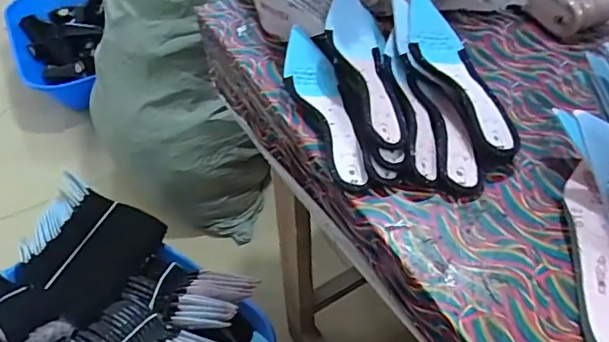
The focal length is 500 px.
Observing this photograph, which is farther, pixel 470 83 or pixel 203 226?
pixel 203 226

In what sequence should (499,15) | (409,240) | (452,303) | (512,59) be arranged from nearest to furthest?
(452,303), (409,240), (512,59), (499,15)

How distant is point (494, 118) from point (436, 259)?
0.174 metres

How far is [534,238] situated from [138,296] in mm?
704

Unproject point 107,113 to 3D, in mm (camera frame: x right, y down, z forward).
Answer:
(-467, -137, 1196)

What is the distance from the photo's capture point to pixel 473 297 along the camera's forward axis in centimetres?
43.3

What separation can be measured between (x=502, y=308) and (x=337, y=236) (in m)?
0.203

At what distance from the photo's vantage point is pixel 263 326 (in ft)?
3.134

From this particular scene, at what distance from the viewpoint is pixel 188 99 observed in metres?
1.149

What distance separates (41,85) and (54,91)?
1.76 inches

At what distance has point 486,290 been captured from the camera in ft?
1.429

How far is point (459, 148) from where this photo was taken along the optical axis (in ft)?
1.721

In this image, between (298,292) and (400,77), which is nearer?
(400,77)

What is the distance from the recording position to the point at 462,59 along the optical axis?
60.0cm

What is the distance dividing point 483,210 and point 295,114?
0.772ft

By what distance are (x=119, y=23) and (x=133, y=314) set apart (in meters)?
0.647

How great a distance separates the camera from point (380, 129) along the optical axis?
0.521 meters

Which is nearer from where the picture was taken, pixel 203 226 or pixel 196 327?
pixel 196 327

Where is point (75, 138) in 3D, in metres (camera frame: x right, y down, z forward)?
(-0.699, -0.099, 1.542)

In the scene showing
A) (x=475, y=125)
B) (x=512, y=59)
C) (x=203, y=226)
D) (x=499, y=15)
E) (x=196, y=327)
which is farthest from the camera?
(x=203, y=226)

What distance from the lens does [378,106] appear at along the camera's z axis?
21.15 inches

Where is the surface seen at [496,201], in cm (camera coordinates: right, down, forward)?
(19.1, 3.0, 50.0)

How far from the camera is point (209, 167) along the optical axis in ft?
3.883
